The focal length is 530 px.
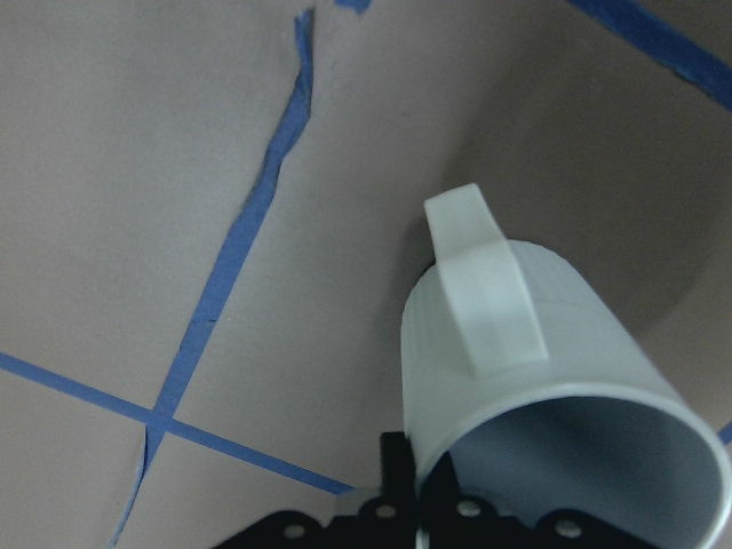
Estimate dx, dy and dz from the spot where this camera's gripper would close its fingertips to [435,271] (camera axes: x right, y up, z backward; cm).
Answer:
(1.3, 5.9, -4.7)

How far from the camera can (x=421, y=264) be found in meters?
0.22

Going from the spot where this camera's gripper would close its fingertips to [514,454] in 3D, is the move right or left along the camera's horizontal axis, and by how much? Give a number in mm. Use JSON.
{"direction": "right", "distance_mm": 43}

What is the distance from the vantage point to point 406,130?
7.52 inches

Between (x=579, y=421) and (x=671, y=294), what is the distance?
0.230 ft

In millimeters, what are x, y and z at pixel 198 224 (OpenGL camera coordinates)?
(-69, 19, -210)

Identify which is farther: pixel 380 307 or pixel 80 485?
pixel 80 485

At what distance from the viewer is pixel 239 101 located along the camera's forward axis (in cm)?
18.7

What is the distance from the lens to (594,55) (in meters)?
0.18

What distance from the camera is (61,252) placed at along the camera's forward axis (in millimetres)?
217

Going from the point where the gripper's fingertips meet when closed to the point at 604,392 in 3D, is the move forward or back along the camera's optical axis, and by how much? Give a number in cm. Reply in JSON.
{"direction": "back", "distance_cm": 3.0}

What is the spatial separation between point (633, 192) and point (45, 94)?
0.715 feet

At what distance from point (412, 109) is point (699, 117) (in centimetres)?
10.2

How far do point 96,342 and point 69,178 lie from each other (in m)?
0.08

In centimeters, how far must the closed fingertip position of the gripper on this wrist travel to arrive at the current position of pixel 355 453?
11.6

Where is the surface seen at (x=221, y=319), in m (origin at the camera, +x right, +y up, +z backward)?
(-0.066, -0.020, -0.232)

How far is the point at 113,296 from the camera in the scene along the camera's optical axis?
0.745 ft

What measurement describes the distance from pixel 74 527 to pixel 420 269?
0.26 metres

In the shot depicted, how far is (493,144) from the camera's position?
193 mm

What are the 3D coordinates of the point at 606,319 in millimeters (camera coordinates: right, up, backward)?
(77, -15, -174)

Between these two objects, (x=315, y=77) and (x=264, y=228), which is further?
(x=264, y=228)

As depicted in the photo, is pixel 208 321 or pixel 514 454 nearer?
pixel 514 454

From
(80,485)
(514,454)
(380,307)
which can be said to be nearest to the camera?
(514,454)

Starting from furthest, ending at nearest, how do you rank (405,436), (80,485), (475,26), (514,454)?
1. (80,485)
2. (514,454)
3. (475,26)
4. (405,436)

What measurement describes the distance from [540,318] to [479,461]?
74 mm

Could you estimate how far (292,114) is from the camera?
189 mm

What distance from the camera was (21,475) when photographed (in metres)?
0.28
